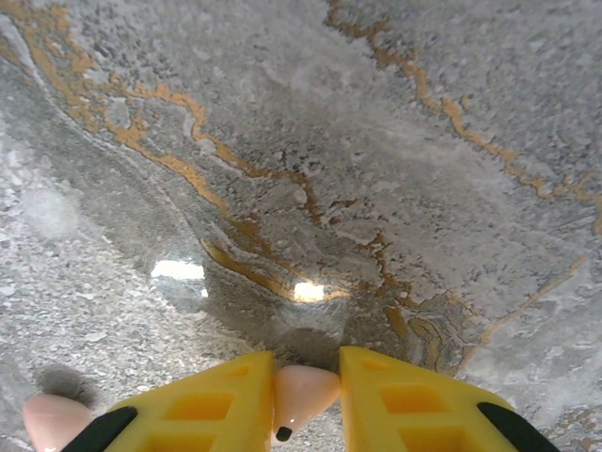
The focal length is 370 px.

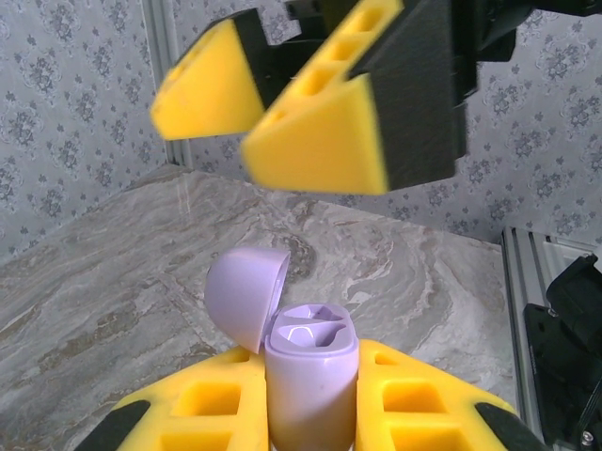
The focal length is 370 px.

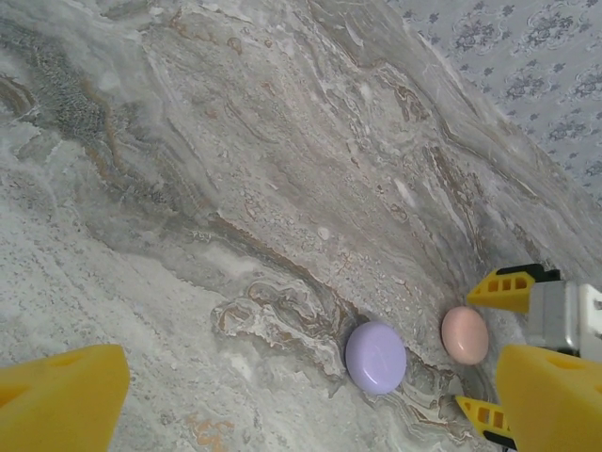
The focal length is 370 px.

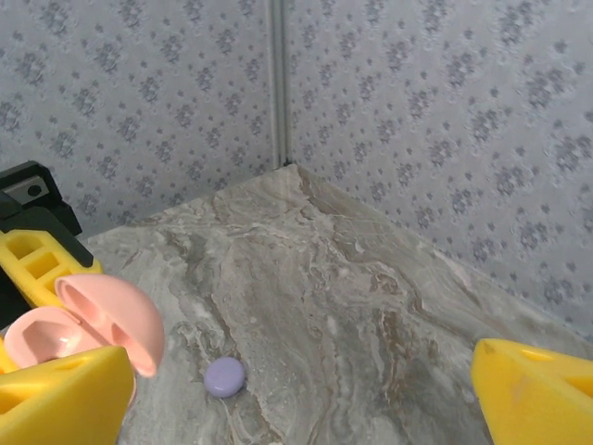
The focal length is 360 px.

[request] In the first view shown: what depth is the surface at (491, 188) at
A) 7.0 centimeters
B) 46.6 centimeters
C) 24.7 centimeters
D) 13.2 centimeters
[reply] A
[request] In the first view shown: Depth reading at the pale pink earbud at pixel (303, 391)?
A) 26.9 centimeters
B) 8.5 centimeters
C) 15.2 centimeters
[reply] B
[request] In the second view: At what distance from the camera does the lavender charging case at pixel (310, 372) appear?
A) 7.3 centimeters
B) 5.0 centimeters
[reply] A
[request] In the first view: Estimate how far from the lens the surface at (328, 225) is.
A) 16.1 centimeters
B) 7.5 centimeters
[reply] B
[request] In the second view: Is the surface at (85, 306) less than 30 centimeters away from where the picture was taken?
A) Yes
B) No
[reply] B
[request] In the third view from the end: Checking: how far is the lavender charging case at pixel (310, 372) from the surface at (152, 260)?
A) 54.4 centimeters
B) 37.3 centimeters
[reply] A
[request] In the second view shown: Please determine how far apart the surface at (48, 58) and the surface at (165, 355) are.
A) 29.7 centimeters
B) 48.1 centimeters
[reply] B
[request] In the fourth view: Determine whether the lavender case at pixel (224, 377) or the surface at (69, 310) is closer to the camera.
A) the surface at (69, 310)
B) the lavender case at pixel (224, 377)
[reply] A
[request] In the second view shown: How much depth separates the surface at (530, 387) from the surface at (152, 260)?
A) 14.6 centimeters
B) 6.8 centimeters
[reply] A
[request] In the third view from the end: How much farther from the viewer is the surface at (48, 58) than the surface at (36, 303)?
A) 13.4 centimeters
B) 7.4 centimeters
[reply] B
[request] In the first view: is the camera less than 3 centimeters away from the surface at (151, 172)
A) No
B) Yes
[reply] A
